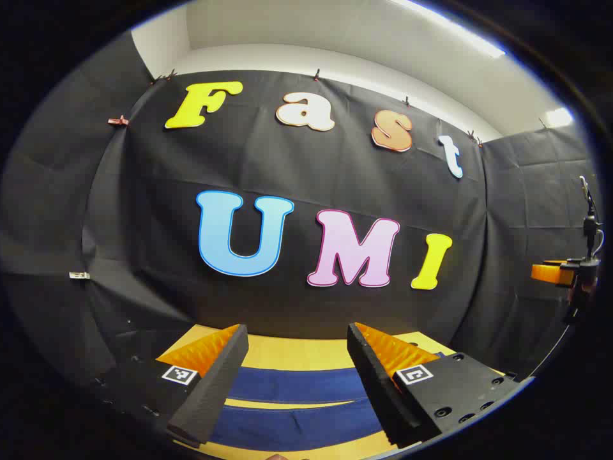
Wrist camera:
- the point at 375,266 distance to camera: 0.762 m
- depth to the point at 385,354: 0.086 m
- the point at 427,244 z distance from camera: 0.798 m
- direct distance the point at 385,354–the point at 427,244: 0.869 m
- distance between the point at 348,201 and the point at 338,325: 0.570 m
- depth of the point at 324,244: 0.741 m
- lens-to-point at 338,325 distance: 0.754 m
